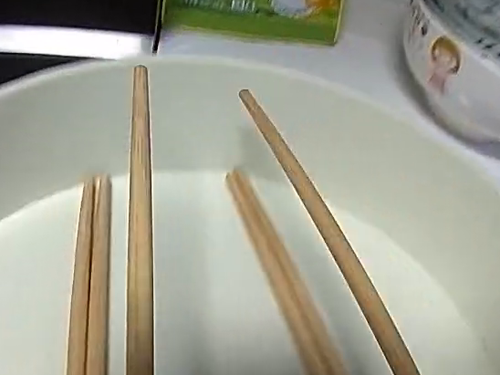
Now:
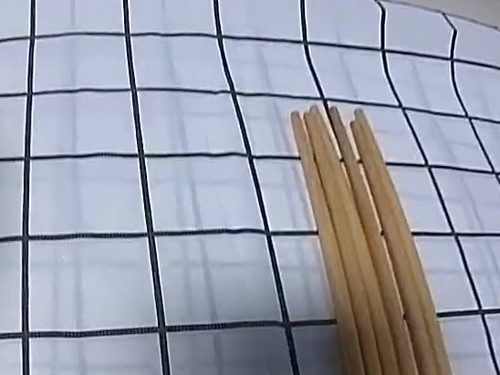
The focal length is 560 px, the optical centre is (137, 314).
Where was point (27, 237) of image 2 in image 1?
out of view
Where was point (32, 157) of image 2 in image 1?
out of view
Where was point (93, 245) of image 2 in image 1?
out of view
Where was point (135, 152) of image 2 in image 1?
out of view
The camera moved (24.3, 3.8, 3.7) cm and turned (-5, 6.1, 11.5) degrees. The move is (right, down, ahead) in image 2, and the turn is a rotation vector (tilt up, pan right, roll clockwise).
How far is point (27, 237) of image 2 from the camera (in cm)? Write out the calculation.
Match in image 1: out of view, so can't triangulate
Depth ≈ 20.6 cm
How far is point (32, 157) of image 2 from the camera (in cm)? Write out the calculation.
Match in image 1: out of view, so can't triangulate
Depth ≈ 22.2 cm
